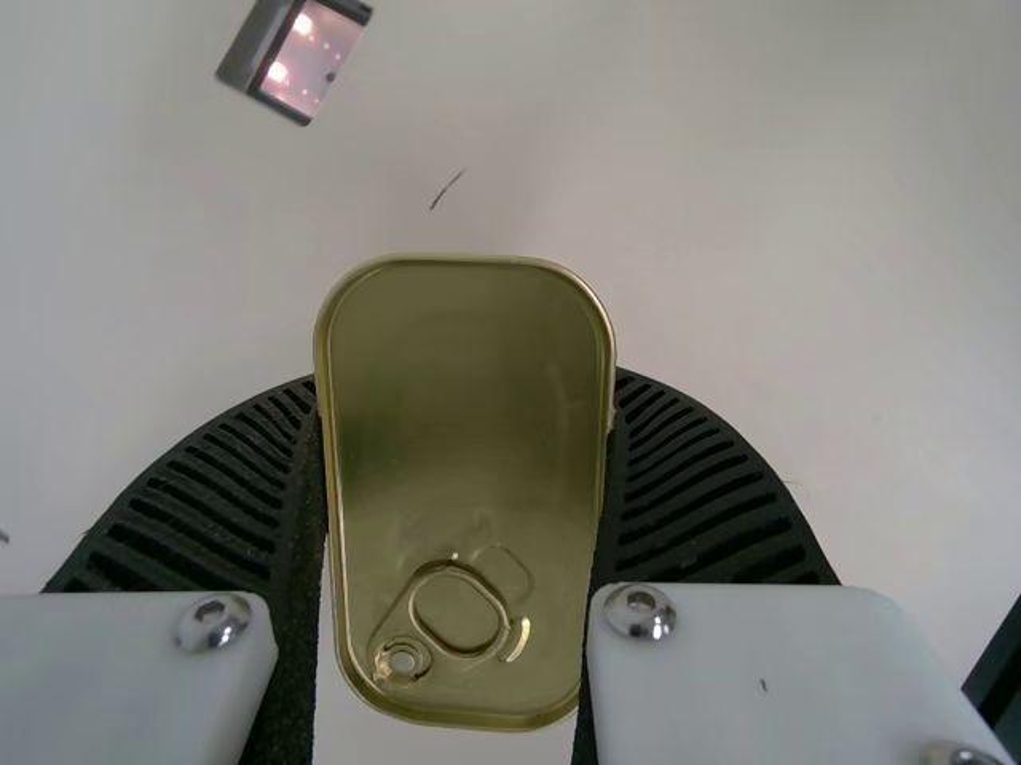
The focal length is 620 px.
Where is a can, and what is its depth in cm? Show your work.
Position in the image: (466, 367)
Endpoints: (464, 257), (464, 727)
Apparent size = 727 − 257 = 470 px
True size ≈ 9.4 cm
Distance from the camera = focal length × true size / apparent size = 620 × 9.4 / 470 = 12.4 cm
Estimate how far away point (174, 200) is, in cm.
28.5
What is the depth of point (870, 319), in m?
0.252
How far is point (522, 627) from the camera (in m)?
0.122
